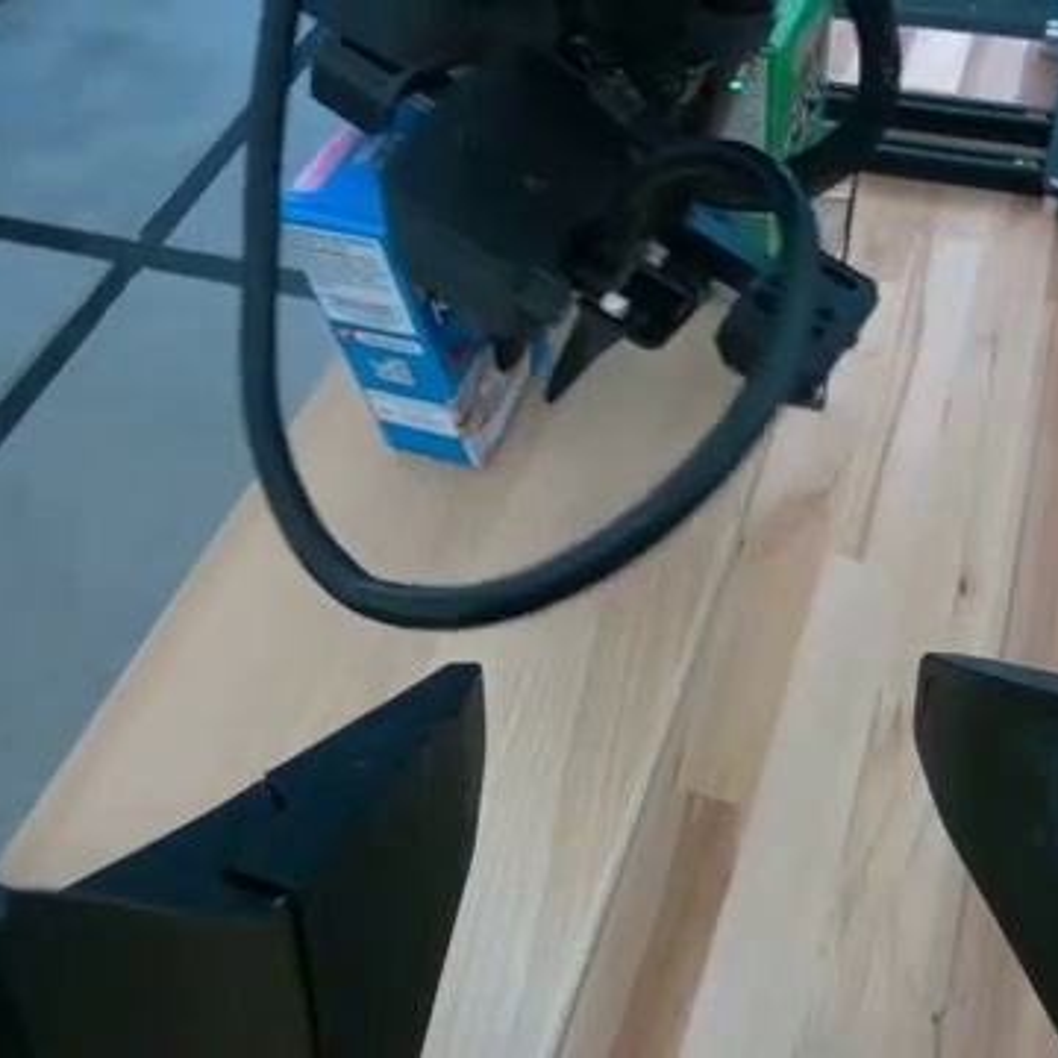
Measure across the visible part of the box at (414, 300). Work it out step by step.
Actual size ≈ 12.6 cm
Opposite edges: (329, 144), (494, 446)
Size in pixels = √((494 − 329)² + (446 − 144)²) = 344 px
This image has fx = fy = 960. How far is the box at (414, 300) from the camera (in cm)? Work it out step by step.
Depth = focal length × actual size ÷ size in pixels = 960 × 12.6 ÷ 344 = 35.2 cm
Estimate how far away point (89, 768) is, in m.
0.33
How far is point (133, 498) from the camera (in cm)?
166.2
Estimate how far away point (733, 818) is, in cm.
44.5
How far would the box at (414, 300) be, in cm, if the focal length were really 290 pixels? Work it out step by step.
Depth = focal length × actual size ÷ size in pixels = 290 × 12.6 ÷ 344 = 10.6 cm
